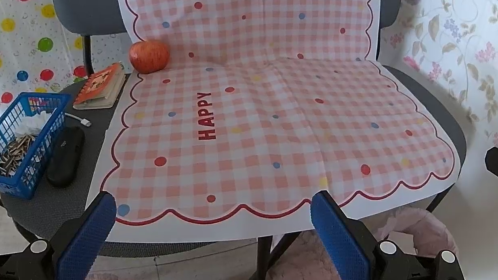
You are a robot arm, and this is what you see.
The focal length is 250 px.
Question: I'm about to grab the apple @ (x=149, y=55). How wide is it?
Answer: about 8.3 centimeters

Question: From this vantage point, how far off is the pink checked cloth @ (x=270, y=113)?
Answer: about 35.6 centimeters

